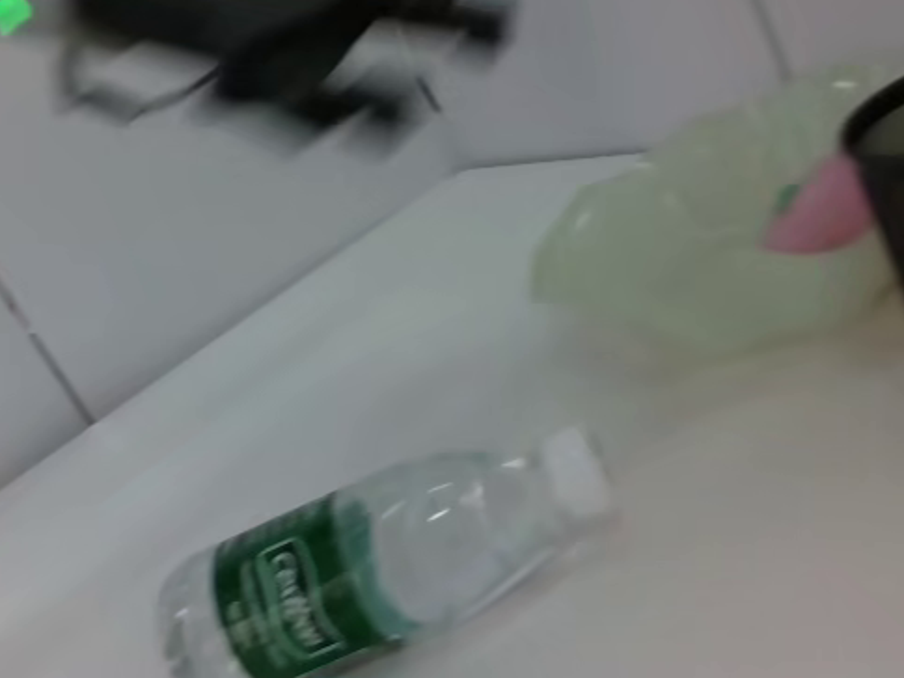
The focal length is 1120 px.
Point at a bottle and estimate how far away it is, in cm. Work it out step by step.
Position in the image: (377, 567)
Endpoints: (167, 656), (600, 470)
Size in the image = sqrt((600 - 167)**2 + (656 - 470)**2) = 471 px
Actual size ~ 17.7 cm
Distance = focal length * actual size / size in the image = 1120 * 17.7 / 471 = 42.1 cm
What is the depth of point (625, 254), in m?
0.58
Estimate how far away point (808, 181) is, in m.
0.49
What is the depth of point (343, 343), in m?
0.78
